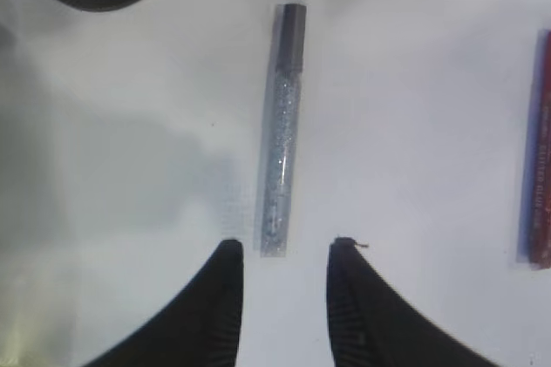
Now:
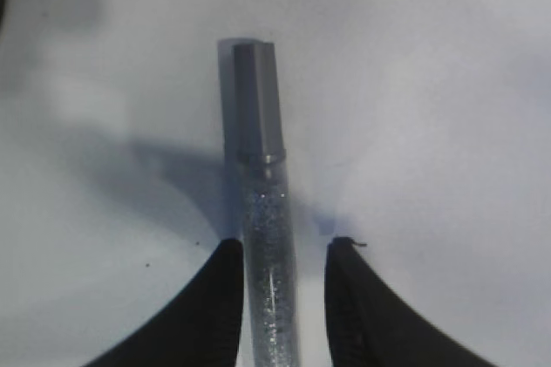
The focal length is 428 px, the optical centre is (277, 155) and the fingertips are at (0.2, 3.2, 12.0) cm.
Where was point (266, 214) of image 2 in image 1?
[287, 98]
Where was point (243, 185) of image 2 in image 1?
[277, 81]
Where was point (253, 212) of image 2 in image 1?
[280, 95]
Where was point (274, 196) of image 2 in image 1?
[293, 89]
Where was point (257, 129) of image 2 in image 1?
[290, 50]
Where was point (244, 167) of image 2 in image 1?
[279, 72]
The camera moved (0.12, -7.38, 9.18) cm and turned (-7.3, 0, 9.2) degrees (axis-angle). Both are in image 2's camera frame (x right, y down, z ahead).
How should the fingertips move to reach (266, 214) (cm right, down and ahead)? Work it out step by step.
Match in image 1: (287, 98)
Lens distortion: small
With the camera's turn undone = (287, 98) rotated by (7.3, 0, -9.2) degrees = (273, 41)
Shift in y = 41 - 214 = -173 px
Pixels from centre = 41 - 155 = -114 px
Depth = (focal length · move down - pixels from centre · move ahead) / shift = (428 · (-7.38) - (-114) · 9.18) / (-173) = (-3158.64 - (-1046.52)) / (-173) = -2112.12 / (-173) = 12.2 cm
Right of the camera = (x - centre x) · depth / focal length = (266 - 277) · 12.2 / 428 = -0.3 cm
Down from the camera = (y - centre y) · depth / focal length = (214 - 155) · 12.2 / 428 = 1.7 cm
Offset = (right, down, depth) - fingertips = (-0.3, 1.7, 12.2) - (0.2, 3.2, 12.0) = (-0.5, -1.5, 0.2) cm
Between the fingers? maybe
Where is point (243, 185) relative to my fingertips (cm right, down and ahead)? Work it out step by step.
Match in image 1: (277, 81)
Lens distortion: small
With the camera's turn undone = (277, 81) rotated by (7.3, 0, -9.2) degrees = (260, 24)
Shift in y = 24 - 185 = -161 px
Pixels from centre = 24 - 155 = -131 px
Depth = (focal length · move down - pixels from centre · move ahead) / shift = (428 · (-7.38) - (-131) · 9.18) / (-161) = (-3158.64 - (-1202.58)) / (-161) = -1956.06 / (-161) = 12.1 cm
Right of the camera = (x - centre x) · depth / focal length = (243 - 277) · 12.1 / 428 = -1.0 cm
Down from the camera = (y - centre y) · depth / focal length = (185 - 155) · 12.1 / 428 = 0.8 cm
Offset = (right, down, depth) - fingertips = (-1.0, 0.8, 12.1) - (0.2, 3.2, 12.0) = (-1.2, -2.4, 0.1) cm
Between the fingers? no
